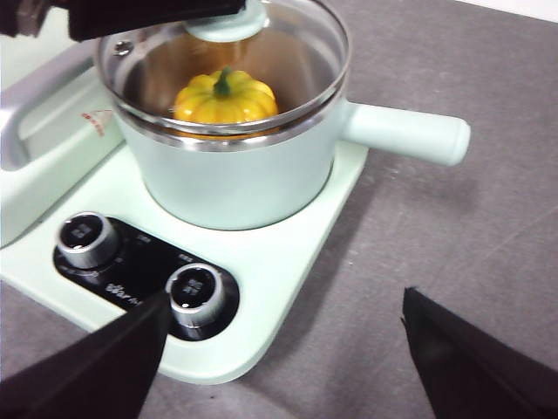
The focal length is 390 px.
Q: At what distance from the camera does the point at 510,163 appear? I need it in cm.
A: Close to 40 cm.
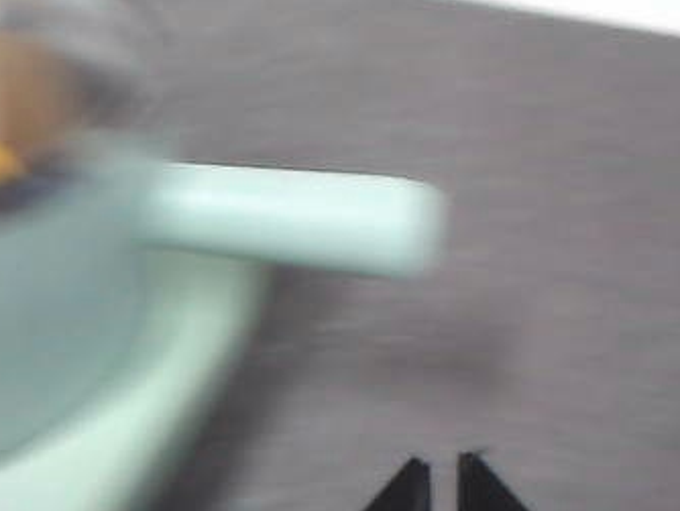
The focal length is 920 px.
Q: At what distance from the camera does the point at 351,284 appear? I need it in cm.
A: Close to 43 cm.
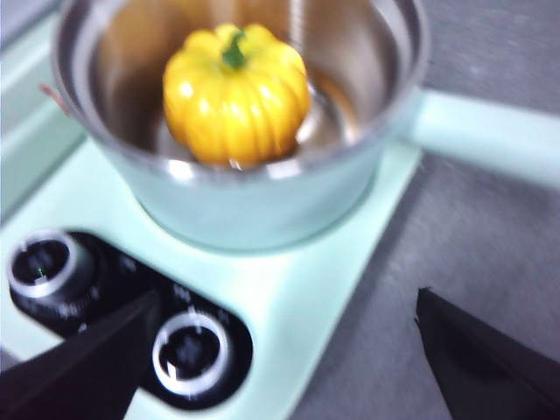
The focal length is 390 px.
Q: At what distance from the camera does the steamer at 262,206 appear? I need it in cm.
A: Close to 16 cm.
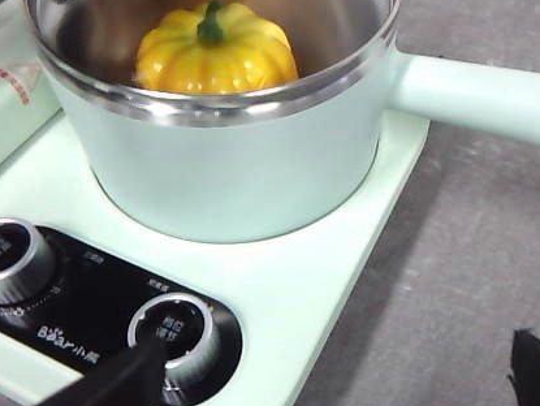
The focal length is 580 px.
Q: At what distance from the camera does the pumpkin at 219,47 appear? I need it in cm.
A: Close to 29 cm.
